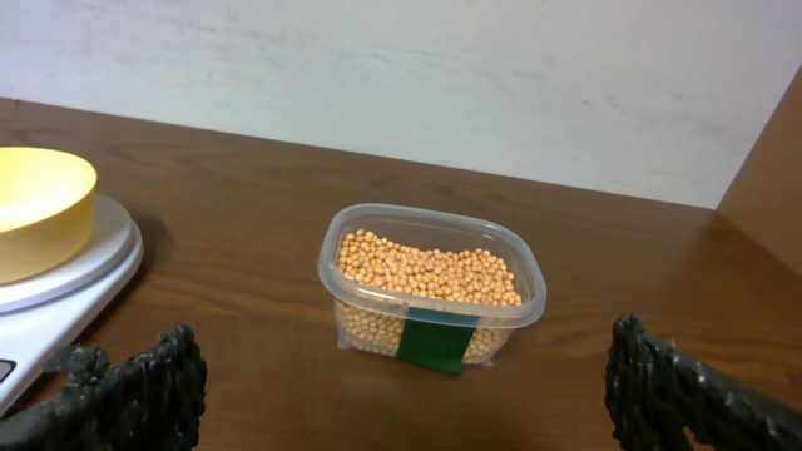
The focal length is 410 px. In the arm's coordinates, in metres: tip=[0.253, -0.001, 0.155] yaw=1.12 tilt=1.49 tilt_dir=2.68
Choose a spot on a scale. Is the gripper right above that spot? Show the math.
Scale: at (52, 302)
Spot straight below the gripper: below the image
Offset right in the image ≈ -0.211 m
Offset up in the image ≈ 0.138 m
Image right, in the arm's axes = (cos(yaw), sin(yaw)) = (cos(1.12), sin(1.12)) = (0.436, 0.900)
Image up, in the arm's axes = (-sin(yaw), cos(yaw)) = (-0.900, 0.436)
Move = offset right · image right + offset up · image up = -0.211 · (0.436, 0.900) + 0.138 · (-0.900, 0.436) = (-0.216, -0.130) m
Goal = tip + move = (0.253, -0.001) + (-0.216, -0.130) = (0.037, -0.131) m
Length of the move = √((-0.216)² + (-0.130)²) = 0.252 m
Lined up (within 0.02 m)? 0.252 ≥ 0.02, so no
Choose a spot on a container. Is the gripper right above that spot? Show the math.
Container: at (371, 308)
Spot straight below the gripper: below the image
Offset right in the image ≈ -0.003 m
Offset up in the image ≈ 0.128 m
Image right, in the arm's axes = (cos(yaw), sin(yaw)) = (cos(1.12), sin(1.12)) = (0.436, 0.900)
Image up, in the arm's axes = (-sin(yaw), cos(yaw)) = (-0.900, 0.436)
Move = offset right · image right + offset up · image up = -0.003 · (0.436, 0.900) + 0.128 · (-0.900, 0.436) = (-0.117, 0.053) m
Goal = tip + move = (0.253, -0.001) + (-0.117, 0.053) = (0.136, 0.052) m
Length of the move = √((-0.117)² + 0.053²) = 0.128 m
Lined up (within 0.02 m)? 0.128 ≥ 0.02, so no
